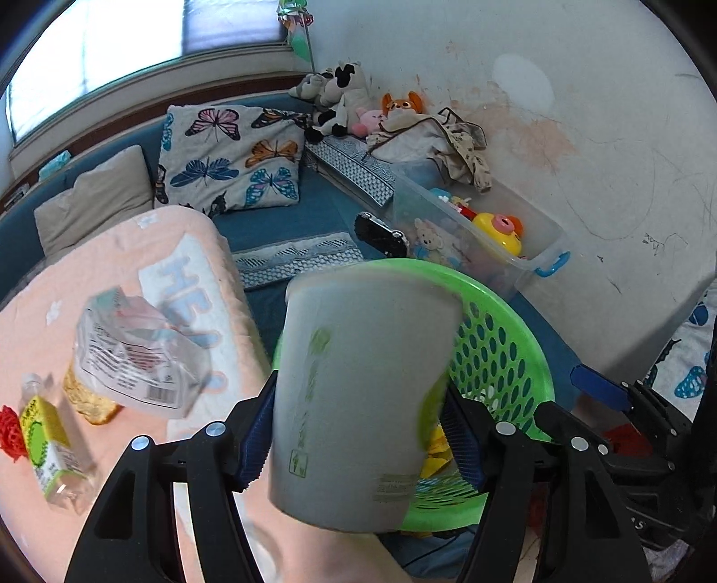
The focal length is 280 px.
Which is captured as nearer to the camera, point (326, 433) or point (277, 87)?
point (326, 433)

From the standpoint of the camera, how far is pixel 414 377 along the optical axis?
7.6 centimetres

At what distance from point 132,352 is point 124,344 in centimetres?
1.0

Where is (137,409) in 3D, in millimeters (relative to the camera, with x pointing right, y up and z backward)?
(-199, -94, -176)

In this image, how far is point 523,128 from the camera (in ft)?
1.76

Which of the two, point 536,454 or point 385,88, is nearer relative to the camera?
point 536,454

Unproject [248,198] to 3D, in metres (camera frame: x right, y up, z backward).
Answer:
(-0.377, 0.367, -0.854)

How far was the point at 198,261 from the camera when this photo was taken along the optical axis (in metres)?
0.30

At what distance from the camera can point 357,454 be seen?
2.66 inches

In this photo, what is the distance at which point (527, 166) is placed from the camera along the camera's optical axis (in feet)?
1.93

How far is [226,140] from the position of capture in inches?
31.14

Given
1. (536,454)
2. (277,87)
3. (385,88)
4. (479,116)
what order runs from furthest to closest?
1. (277,87)
2. (385,88)
3. (479,116)
4. (536,454)

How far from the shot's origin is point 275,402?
0.278ft

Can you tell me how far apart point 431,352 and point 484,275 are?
0.54 metres

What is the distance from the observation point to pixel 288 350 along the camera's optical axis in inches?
3.38

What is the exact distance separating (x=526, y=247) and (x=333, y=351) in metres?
0.81

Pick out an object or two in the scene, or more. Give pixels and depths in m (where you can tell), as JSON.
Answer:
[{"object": "pink blanket", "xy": [89, 269]}, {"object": "bottle", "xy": [47, 443]}, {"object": "paper cup", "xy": [358, 403], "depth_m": 0.072}]

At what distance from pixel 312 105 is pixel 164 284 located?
1117mm
